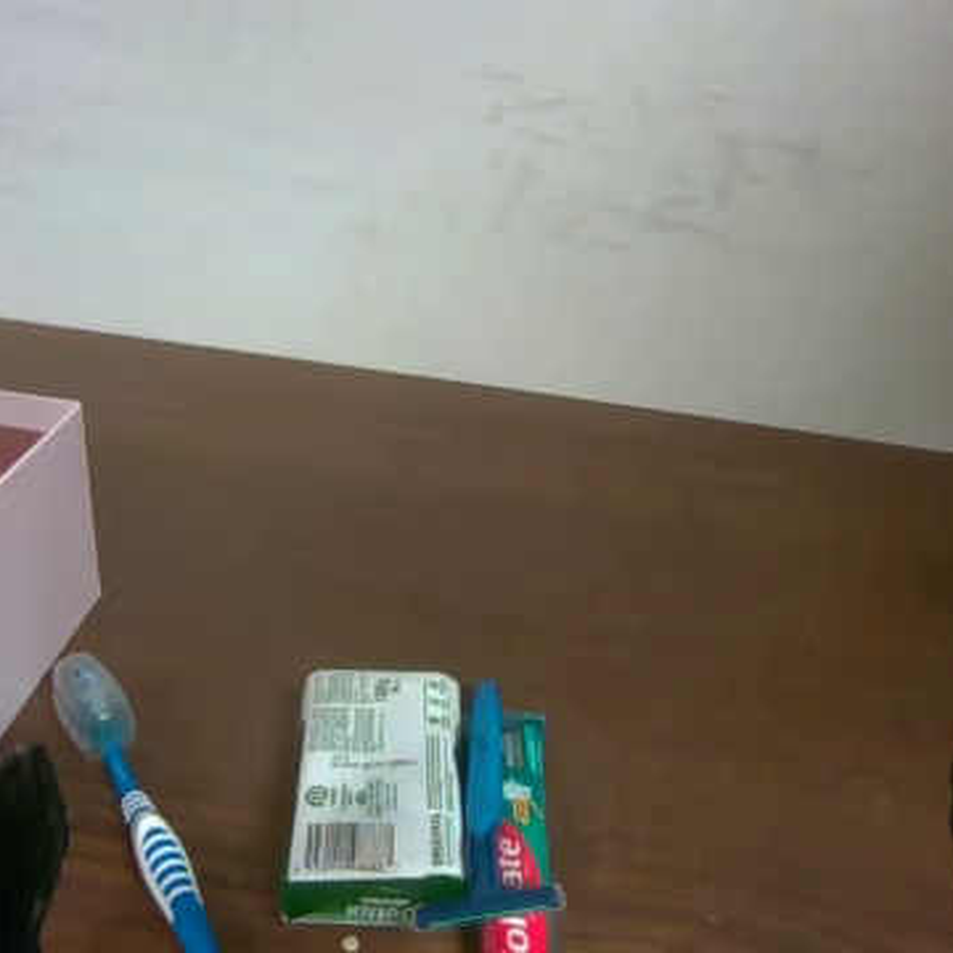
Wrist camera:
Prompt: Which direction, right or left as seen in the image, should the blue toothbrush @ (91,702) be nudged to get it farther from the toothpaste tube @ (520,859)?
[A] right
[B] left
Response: [B]

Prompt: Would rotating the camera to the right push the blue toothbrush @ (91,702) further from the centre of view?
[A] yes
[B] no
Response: [A]

